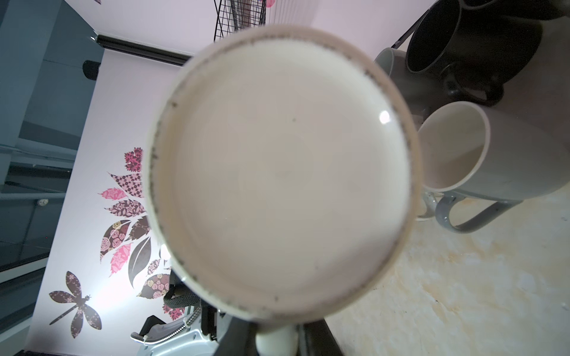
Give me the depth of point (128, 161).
72.0 cm
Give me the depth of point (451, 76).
22.5 cm
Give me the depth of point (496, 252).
21.9 cm
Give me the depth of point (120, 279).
68.3 cm
